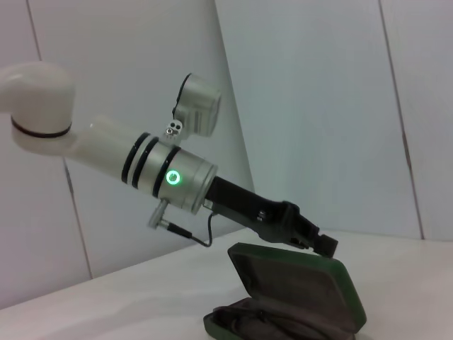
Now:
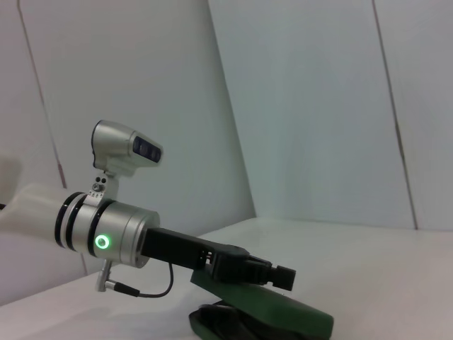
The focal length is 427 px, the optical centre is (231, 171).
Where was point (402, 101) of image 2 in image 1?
[409, 110]
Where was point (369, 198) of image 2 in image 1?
[375, 207]
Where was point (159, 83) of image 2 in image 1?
[166, 88]
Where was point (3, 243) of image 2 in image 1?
[8, 245]
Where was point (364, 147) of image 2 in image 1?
[370, 155]
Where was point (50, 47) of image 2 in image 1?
[59, 51]
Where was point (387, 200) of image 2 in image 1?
[393, 209]
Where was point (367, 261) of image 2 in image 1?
[373, 270]
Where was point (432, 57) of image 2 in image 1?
[440, 66]
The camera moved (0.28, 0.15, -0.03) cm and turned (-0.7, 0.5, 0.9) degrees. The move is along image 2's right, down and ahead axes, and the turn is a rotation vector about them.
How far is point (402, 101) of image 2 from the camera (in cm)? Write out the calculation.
Same point in image 1: (409, 110)
Lens distortion: small
Without the rotation = (409, 110) rotated by (0.7, -0.5, -0.9) degrees = (404, 102)
Shift in x = 404 - 402 = 2 px, too small to triangulate
Depth ≈ 60.3 cm
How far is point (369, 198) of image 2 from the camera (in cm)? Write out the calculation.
Same point in image 1: (375, 207)
Lens distortion: small
Without the rotation = (375, 207) rotated by (0.7, -0.5, -0.9) degrees = (371, 199)
Shift in x = 371 - 369 = 2 px, too small to triangulate
Depth ≈ 70.2 cm
